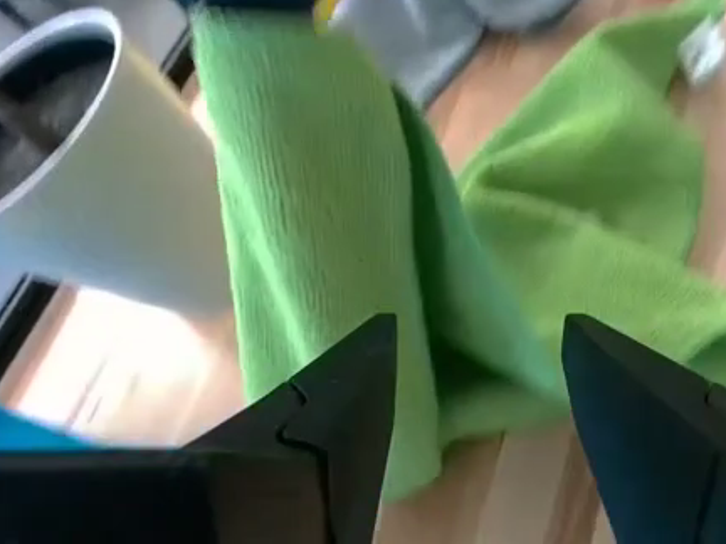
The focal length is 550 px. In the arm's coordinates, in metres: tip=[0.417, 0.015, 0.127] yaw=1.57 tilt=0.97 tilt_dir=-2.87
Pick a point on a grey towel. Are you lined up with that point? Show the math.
Grey towel: pixel (452, 7)
Spot straight below the gripper: (593, 468)
Error right in the image ≈ -0.042 m
Error up in the image ≈ 0.284 m
Image right, in the arm's axes = (cos(yaw), sin(yaw)) = (cos(1.57), sin(1.57)) = (0.001, 1.000)
Image up, in the arm's axes = (-sin(yaw), cos(yaw)) = (-1.000, 0.001)
Move = error right × image right + error up × image up = -0.042 × (0.001, 1.000) + 0.284 × (-1.000, 0.001) = (-0.284, -0.042) m
Goal = tip + move = (0.417, 0.015) + (-0.284, -0.042) = (0.133, -0.027) m
Length of the move = √((-0.284)² + (-0.042)²) = 0.287 m
Lined up (within 0.02 m)? 0.287 ≥ 0.02, so no
